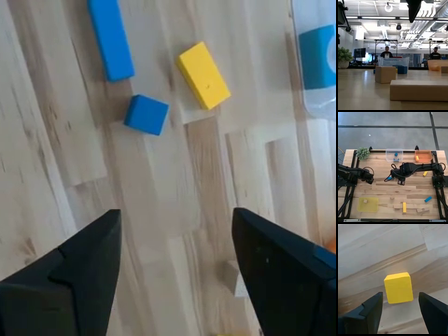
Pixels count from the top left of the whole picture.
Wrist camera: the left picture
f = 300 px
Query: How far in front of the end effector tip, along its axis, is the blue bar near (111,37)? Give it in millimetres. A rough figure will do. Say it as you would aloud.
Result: One hundred ninety-six millimetres.
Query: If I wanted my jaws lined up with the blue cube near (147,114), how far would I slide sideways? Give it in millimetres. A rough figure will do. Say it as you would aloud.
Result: Sixteen millimetres left.
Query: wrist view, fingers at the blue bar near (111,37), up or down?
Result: Up.
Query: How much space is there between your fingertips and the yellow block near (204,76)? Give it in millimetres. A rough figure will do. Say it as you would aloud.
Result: Two hundred twenty millimetres.
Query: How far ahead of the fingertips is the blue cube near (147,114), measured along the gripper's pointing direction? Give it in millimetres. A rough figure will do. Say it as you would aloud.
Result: One hundred eighty millimetres.
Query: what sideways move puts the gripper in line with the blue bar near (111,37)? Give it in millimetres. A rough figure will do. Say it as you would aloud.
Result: Forty-seven millimetres left.
